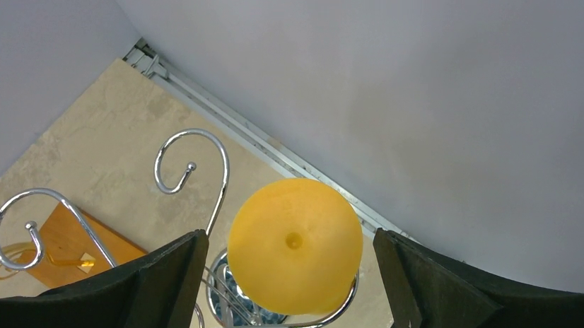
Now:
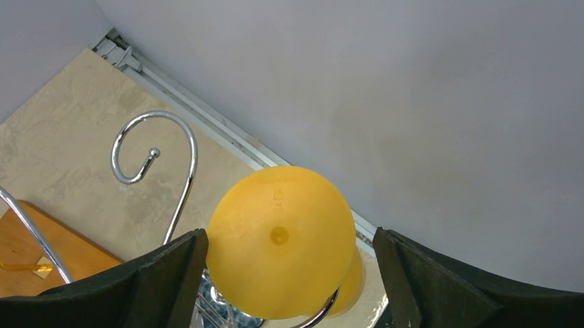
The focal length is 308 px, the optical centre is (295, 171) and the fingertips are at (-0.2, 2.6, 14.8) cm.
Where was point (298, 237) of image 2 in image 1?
[311, 243]
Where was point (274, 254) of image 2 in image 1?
[289, 257]
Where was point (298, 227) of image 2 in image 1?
[311, 233]
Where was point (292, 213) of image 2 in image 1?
[306, 221]
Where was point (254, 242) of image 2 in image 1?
[271, 246]
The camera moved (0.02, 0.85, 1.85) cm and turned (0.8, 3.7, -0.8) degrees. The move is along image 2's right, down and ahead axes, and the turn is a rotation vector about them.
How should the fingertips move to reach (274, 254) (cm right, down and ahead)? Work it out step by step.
Match in image 1: (289, 257)
Lens distortion: small
Corrected for the turn = (289, 257) rotated by (-0.8, -3.7, 0.8) degrees = (268, 262)
Shift in y = 262 - 254 = 8 px, too small to triangulate
Depth by eye ≈ 12.9 cm
Right of the camera = (x - centre x) * depth / focal length = (274 - 295) * 12.9 / 308 = -0.9 cm
Down from the camera = (y - centre y) * depth / focal length = (254 - 171) * 12.9 / 308 = 3.5 cm
From the fingertips = (right, down, depth) - fingertips = (-0.9, 3.5, 12.9) - (-0.2, 2.6, 14.8) = (-0.7, 0.9, -1.9) cm
If I closed now, would that point be between the fingertips? yes
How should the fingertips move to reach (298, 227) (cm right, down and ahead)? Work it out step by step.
Match in image 1: (311, 233)
Lens distortion: small
Corrected for the turn = (311, 233) rotated by (-0.8, -3.7, 0.8) degrees = (290, 237)
Shift in y = 237 - 227 = 10 px
Pixels from centre = 237 - 171 = 66 px
Depth = (focal length * move down - pixels from centre * move ahead) / shift = (308 * 0.85 - 66 * 1.85) / 10 = (261.8 - 122.1) / 10 = 139.7 / 10 = 14.0 cm
Right of the camera = (x - centre x) * depth / focal length = (298 - 295) * 14.0 / 308 = 0.1 cm
Down from the camera = (y - centre y) * depth / focal length = (227 - 171) * 14.0 / 308 = 2.5 cm
From the fingertips = (right, down, depth) - fingertips = (0.1, 2.5, 14.0) - (-0.2, 2.6, 14.8) = (0.3, -0.1, -0.8) cm
If I closed now, would that point be between the fingertips? yes
